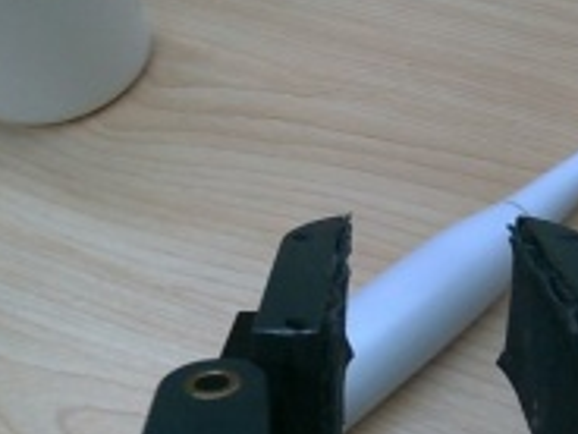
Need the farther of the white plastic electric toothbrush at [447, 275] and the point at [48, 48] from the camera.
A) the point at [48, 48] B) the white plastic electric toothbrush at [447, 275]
A
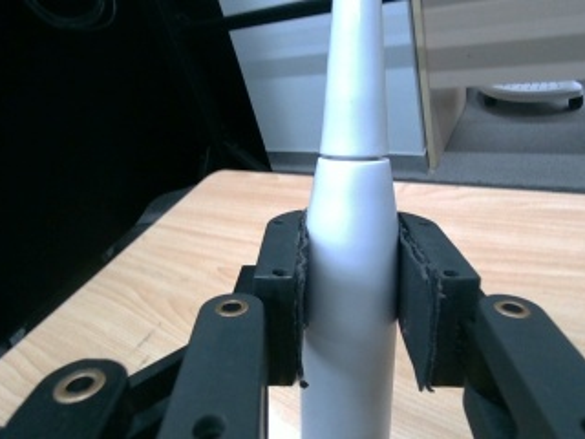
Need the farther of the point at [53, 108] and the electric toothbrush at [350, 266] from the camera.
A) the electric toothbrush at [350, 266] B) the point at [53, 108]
B
